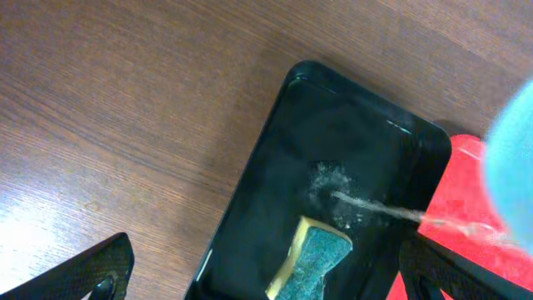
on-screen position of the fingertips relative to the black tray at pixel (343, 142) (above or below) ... below
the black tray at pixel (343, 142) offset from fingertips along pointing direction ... 20 centimetres
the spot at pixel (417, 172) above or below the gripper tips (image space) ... above
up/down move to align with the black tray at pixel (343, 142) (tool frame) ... down: 5 centimetres
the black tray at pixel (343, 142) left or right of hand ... right
